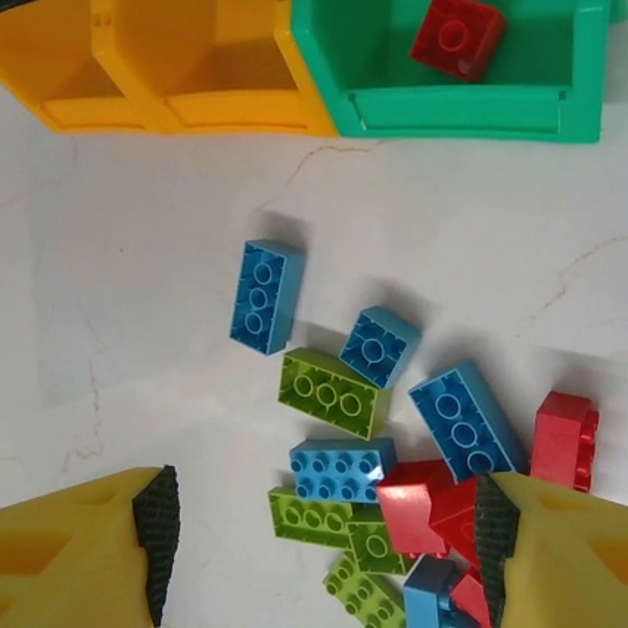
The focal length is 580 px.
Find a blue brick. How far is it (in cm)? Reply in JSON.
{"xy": [267, 295], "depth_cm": 34.3}
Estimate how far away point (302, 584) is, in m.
0.393
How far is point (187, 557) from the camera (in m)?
0.453
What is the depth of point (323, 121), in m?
0.289
